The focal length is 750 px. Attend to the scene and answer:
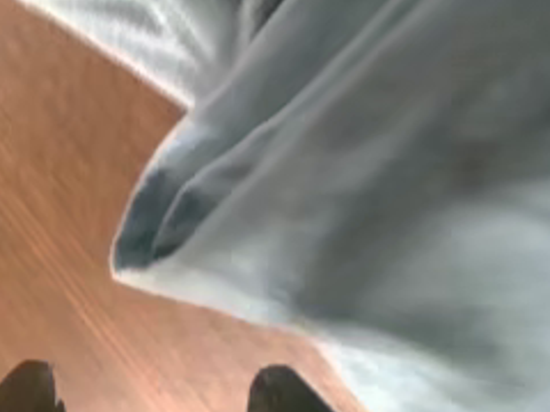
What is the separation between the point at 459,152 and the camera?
116 millimetres

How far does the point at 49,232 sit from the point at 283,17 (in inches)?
3.79

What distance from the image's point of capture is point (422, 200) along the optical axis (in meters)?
0.122

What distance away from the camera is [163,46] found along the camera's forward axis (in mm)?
130

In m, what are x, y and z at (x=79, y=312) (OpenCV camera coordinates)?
(-0.050, 0.027, 0.188)

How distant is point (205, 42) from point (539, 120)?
2.06 inches

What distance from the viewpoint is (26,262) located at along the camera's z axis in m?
0.188

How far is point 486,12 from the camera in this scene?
0.103 m

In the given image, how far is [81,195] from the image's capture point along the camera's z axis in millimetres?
170

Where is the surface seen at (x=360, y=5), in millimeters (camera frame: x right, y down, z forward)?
(12, -29, 108)

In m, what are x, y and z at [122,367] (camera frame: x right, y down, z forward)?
(-0.039, 0.041, 0.189)

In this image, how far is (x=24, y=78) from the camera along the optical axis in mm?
162

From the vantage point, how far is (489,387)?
0.140 m

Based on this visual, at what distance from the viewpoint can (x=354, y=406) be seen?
16.3 centimetres
